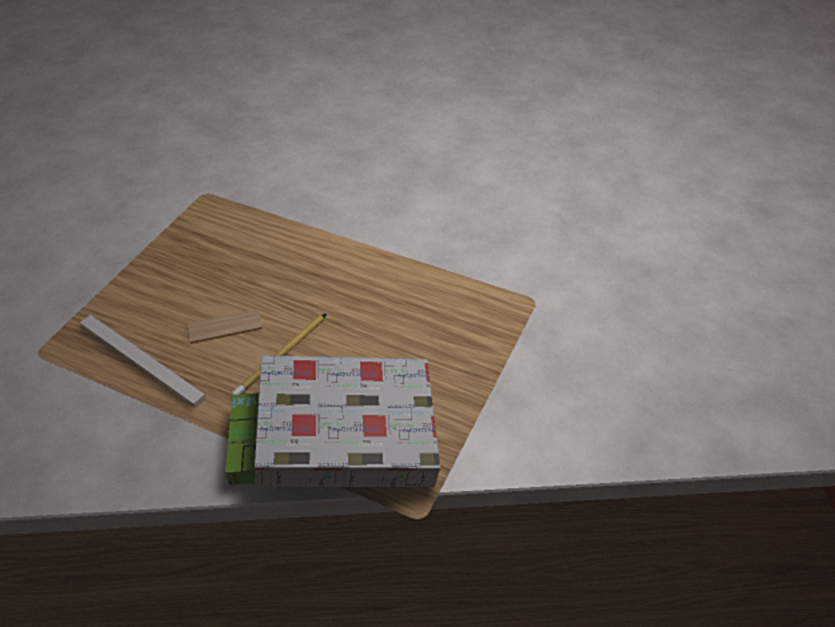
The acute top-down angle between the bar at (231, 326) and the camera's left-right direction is 16°.
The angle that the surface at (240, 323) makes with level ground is 1°.
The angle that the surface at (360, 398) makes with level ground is 8°.
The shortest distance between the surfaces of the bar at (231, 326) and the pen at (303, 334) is 0.040 m.
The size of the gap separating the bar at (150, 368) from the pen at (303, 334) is 0.026 m.
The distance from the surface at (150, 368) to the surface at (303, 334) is 0.164 m.
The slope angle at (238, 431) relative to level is 0°.
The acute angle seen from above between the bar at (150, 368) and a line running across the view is 37°.
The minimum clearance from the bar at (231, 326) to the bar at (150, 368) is 0.042 m.
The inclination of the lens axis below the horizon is 47°.
